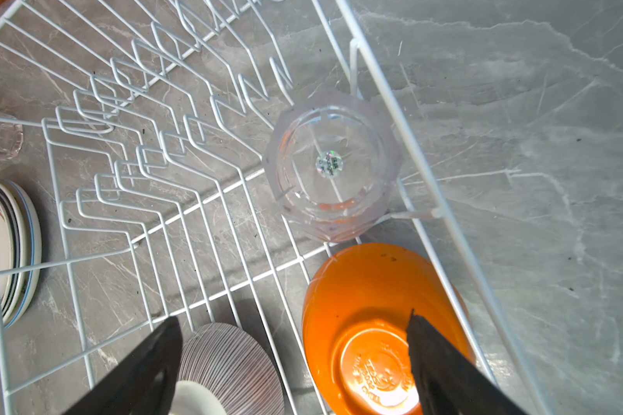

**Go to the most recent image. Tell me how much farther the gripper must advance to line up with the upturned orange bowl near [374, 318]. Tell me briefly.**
Close to 3.4 centimeters.

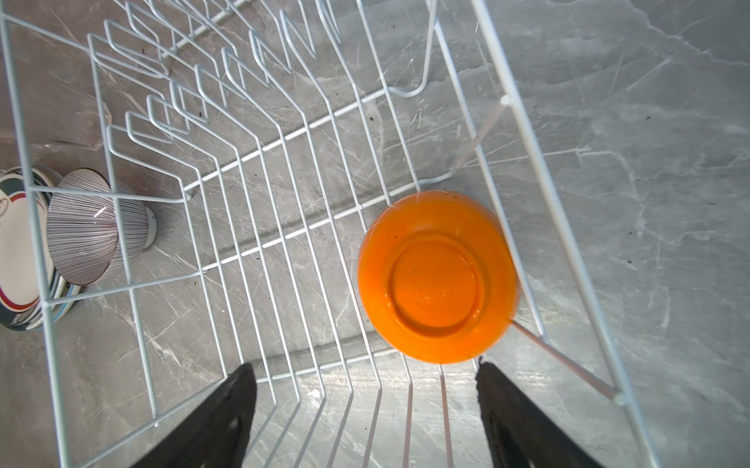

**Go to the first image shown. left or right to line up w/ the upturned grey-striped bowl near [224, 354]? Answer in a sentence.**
I'm going with left.

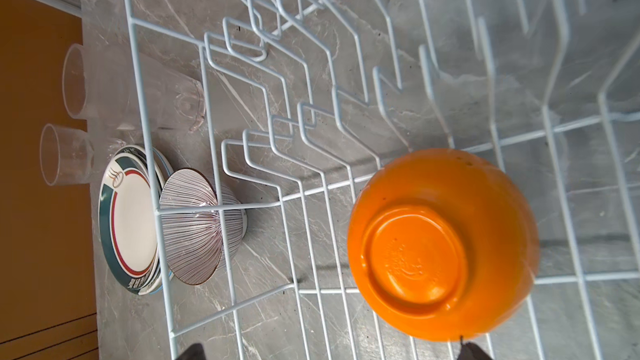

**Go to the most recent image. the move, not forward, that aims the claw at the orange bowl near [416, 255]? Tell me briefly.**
4.4 centimeters right and 0.1 centimeters up, roughly.

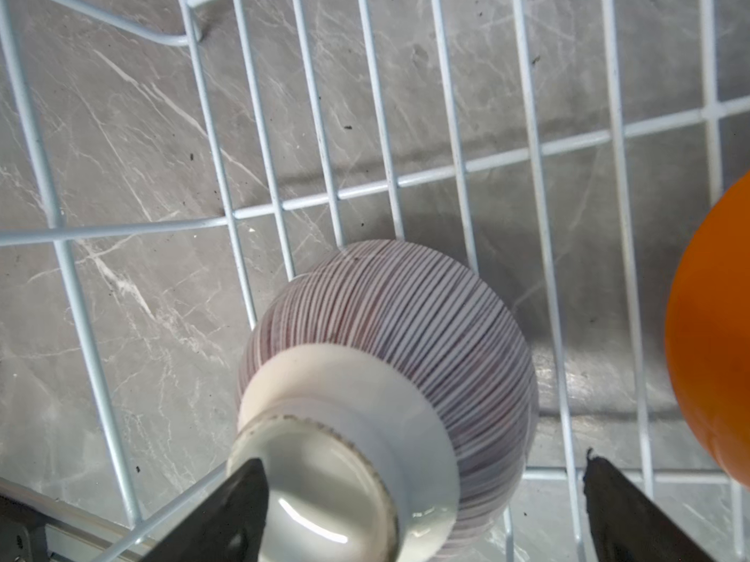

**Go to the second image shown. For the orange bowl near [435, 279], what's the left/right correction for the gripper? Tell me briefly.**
For the orange bowl near [435, 279]: 4.0 centimeters right.

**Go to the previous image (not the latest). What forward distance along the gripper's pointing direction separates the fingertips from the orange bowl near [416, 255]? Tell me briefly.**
5.1 centimeters.

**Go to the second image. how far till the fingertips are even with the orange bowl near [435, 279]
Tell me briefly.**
5.6 centimeters ahead.

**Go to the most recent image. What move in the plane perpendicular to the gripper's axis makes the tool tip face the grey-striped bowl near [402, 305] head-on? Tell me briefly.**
0.6 centimeters left and 3.1 centimeters up.

